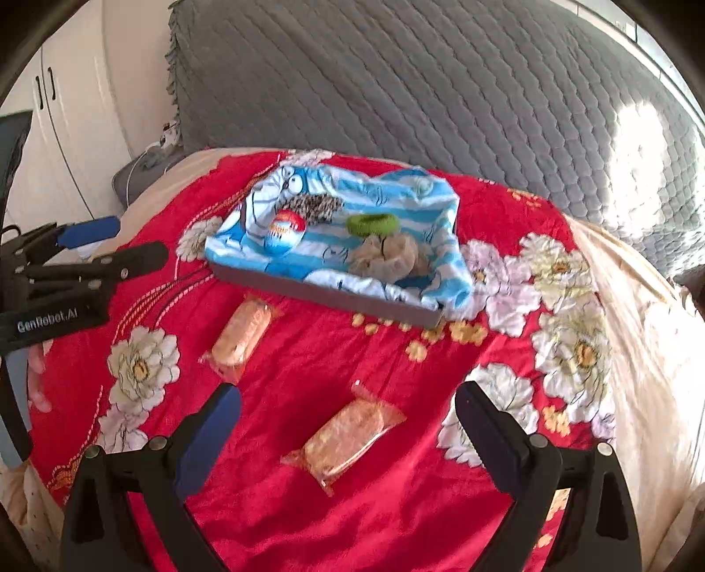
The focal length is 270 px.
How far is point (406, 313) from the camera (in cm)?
27.2
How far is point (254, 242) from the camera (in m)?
0.350
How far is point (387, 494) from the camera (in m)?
0.186
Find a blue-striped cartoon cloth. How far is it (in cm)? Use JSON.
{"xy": [422, 199], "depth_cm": 35.2}
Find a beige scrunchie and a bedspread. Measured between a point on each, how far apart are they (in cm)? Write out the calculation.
Beige scrunchie: pixel (390, 259), depth ≈ 28.7 cm
Bedspread: pixel (419, 503), depth ≈ 17.7 cm
Gap in the image plane ≈ 21.4 cm
Depth gap = 28.7 - 17.7 = 11.0 cm
Distance = √(gap in the image plane² + depth gap²) = √(21.4² + 11.0²) = 24.1 cm
